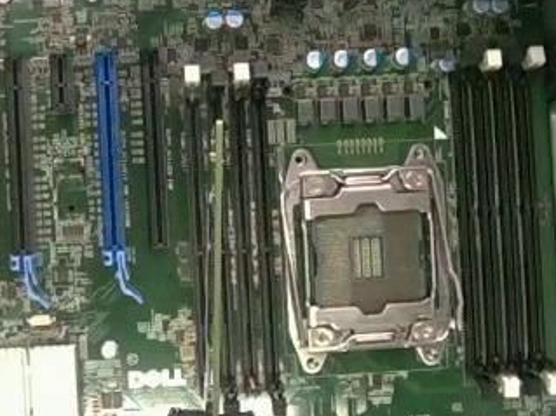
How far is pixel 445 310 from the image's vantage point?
33.3cm

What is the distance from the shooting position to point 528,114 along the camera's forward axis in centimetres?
33.7

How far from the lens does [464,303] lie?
33.4 cm

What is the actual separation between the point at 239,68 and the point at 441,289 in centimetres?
13.9

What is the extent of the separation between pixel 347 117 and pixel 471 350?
12.2 cm

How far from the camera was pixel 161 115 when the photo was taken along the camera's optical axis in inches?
12.23

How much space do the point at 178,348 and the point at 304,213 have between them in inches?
3.34

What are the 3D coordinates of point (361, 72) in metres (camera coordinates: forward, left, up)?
(0.326, -0.038, 0.064)

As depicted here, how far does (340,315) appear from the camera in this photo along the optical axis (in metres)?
0.324

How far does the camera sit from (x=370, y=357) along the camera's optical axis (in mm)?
330

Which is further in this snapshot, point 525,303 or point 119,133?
point 525,303

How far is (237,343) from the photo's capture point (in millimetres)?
319

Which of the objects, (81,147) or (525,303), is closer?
(81,147)

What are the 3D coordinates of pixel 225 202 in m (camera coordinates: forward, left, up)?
(0.316, 0.025, 0.003)

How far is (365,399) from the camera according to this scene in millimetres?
331

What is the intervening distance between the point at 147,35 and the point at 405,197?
5.52 inches

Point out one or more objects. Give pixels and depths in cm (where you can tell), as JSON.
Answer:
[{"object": "CPU socket", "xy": [372, 258], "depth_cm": 32.6}, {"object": "ram", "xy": [220, 249]}]

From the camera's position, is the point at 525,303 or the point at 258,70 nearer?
the point at 258,70
